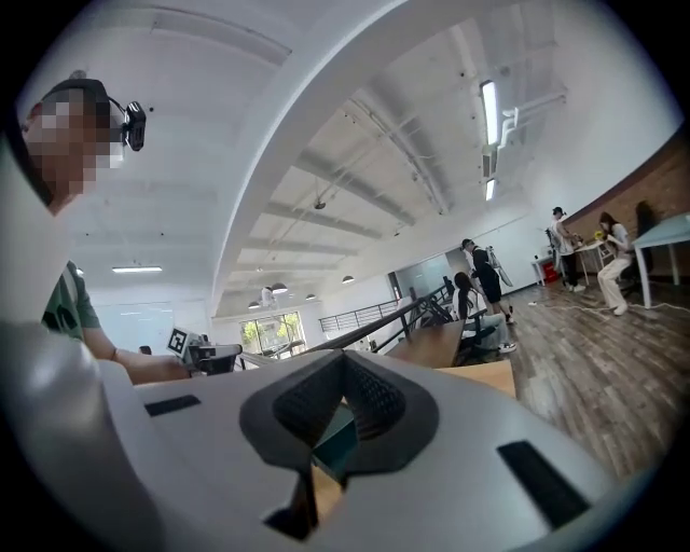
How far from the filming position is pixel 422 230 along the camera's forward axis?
5865 millimetres

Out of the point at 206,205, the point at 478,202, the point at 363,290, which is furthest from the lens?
the point at 363,290

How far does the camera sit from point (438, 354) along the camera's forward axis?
947mm

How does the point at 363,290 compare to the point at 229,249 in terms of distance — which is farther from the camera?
the point at 363,290

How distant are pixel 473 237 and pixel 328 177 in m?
5.089

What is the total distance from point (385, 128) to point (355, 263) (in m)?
5.499

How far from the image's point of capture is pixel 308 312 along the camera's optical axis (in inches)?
281.90

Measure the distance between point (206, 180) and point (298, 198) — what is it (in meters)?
1.900

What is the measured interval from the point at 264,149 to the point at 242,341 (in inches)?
290.00

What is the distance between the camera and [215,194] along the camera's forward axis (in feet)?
8.001

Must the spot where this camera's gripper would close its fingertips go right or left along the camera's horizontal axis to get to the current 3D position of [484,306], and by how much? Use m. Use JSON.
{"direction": "right", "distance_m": 1.761}

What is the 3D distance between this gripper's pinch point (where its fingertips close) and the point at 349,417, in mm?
596

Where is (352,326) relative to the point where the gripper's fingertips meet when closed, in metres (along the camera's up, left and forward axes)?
(-2.219, -0.259, 6.523)

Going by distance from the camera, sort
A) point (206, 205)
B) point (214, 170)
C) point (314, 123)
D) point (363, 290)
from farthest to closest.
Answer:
point (363, 290) > point (206, 205) > point (214, 170) > point (314, 123)

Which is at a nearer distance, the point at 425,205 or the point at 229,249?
the point at 229,249

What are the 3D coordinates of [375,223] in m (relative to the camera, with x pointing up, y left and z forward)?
(1.746, -1.066, 5.634)

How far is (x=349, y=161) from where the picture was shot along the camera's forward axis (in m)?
2.624

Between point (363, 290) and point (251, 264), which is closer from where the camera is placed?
point (251, 264)

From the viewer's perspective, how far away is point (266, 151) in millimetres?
749

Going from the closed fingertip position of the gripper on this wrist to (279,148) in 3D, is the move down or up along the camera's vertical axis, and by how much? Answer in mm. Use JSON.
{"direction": "up", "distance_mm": 764}

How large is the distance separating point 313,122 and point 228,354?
1048 millimetres

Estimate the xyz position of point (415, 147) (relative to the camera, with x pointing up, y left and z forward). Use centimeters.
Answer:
(226.5, -125.8, 237.1)

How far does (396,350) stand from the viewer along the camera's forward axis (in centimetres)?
134.4

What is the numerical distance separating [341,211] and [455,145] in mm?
3198

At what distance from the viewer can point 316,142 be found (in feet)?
6.926

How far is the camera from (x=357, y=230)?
5498mm

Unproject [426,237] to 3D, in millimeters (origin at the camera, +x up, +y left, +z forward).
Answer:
(1327, -3081, 5778)
